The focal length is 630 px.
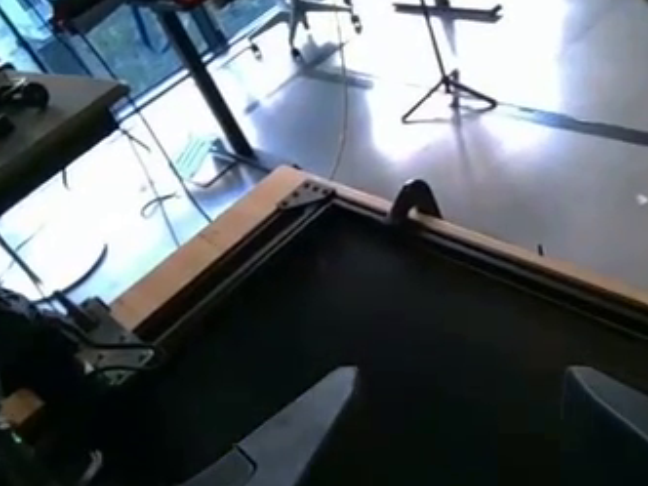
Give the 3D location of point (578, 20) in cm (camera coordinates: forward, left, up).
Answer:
(287.6, -118.4, 103.7)

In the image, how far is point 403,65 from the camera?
318.7 centimetres

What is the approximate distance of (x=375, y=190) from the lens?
2471 mm

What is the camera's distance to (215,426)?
640mm

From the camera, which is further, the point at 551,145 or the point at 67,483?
the point at 551,145

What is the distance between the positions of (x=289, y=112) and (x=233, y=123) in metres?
0.399

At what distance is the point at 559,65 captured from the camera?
264.4cm

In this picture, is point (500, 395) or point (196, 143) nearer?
point (500, 395)

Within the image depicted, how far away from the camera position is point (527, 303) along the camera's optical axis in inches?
23.48

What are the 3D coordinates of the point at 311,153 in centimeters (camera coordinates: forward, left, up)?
(286.9, 4.5, 39.2)

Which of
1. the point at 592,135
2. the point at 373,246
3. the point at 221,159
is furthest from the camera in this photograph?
the point at 221,159

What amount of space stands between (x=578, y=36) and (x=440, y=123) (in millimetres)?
791

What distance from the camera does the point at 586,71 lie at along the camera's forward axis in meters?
2.539

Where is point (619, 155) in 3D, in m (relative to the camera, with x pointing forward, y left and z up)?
(2.063, -1.005, 0.302)

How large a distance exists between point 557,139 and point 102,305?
1.864 m

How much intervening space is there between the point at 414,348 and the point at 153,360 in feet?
0.978

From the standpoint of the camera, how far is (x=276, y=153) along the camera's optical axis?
2.991 m

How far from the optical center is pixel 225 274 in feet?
2.660

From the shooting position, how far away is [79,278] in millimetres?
2661

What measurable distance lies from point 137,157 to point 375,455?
9.934 feet

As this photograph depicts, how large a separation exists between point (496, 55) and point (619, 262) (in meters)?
1.506

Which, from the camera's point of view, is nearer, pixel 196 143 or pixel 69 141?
pixel 69 141

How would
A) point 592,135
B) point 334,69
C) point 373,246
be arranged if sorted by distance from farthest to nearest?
point 334,69, point 592,135, point 373,246
